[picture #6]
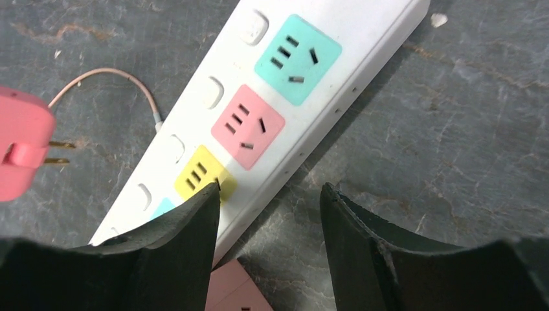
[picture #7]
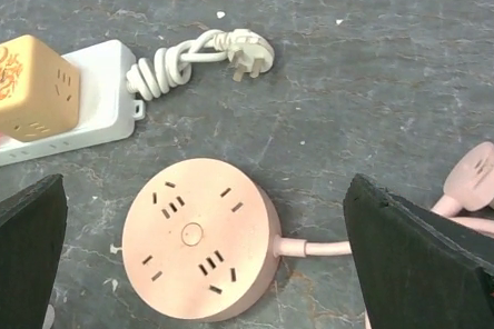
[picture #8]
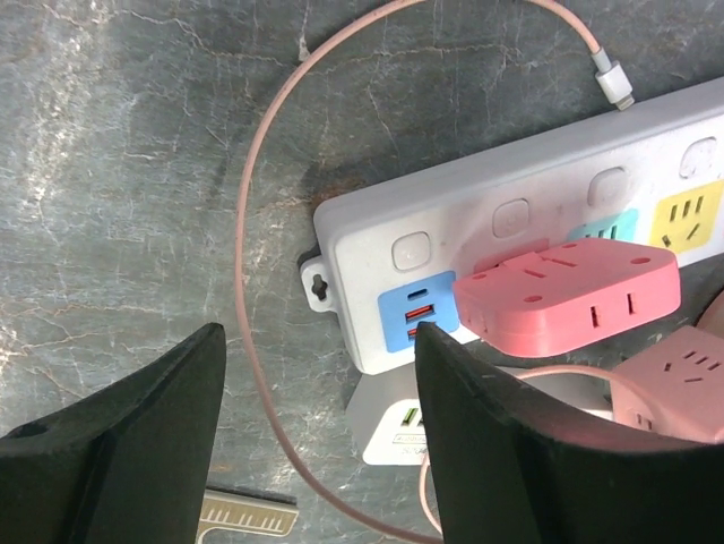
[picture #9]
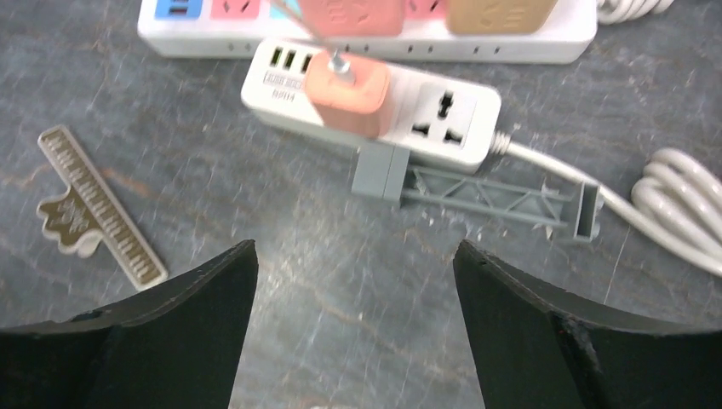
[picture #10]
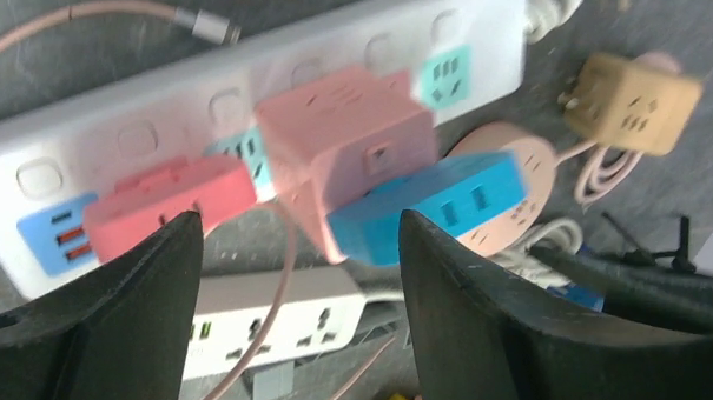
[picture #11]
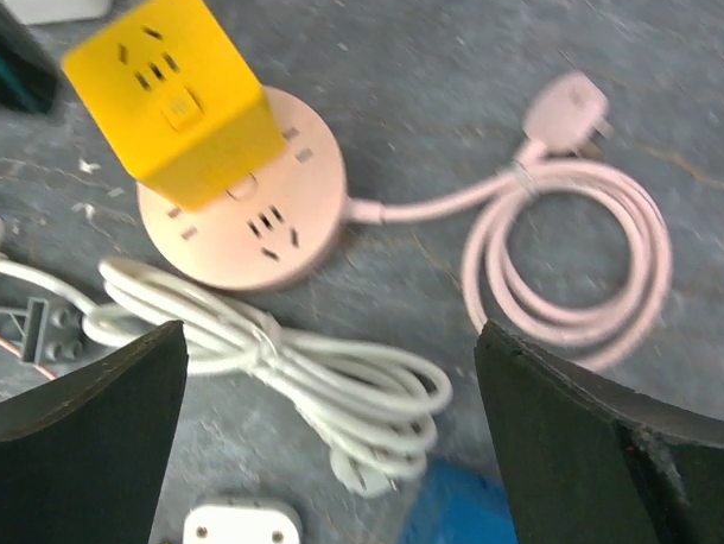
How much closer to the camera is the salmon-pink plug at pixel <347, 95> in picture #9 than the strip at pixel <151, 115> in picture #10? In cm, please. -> 3.8 cm.
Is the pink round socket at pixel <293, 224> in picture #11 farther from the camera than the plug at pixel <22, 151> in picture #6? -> Yep.
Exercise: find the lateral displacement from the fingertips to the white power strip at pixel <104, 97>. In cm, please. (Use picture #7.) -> 8.0 cm to the left.
